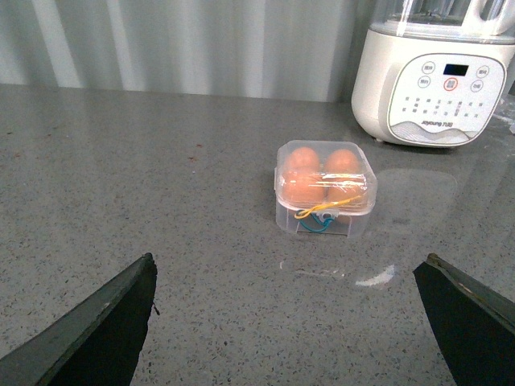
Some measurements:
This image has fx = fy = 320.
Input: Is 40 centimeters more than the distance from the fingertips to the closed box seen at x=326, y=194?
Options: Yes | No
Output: Yes
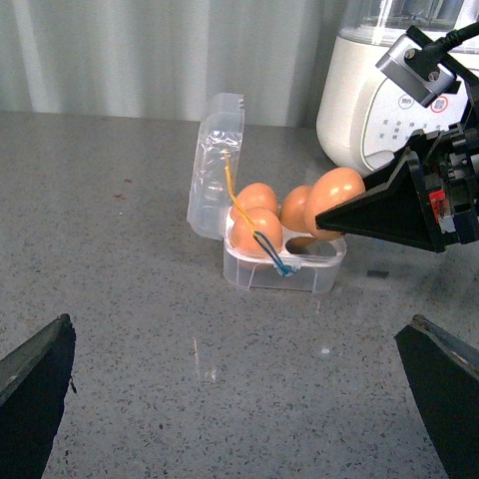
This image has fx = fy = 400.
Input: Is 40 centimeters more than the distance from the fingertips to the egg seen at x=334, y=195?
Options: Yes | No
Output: Yes
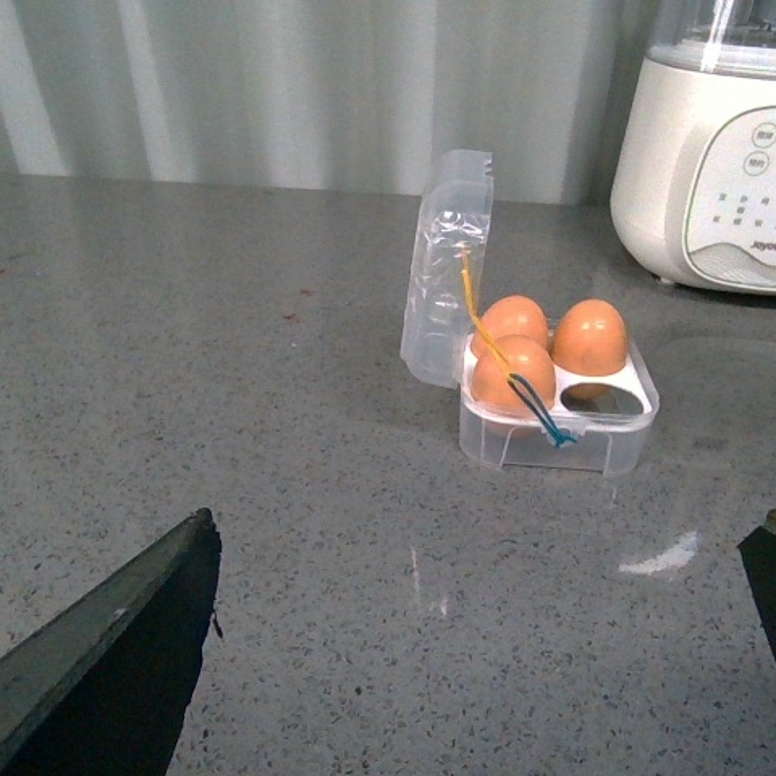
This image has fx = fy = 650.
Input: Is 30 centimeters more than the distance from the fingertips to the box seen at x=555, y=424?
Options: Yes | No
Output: Yes
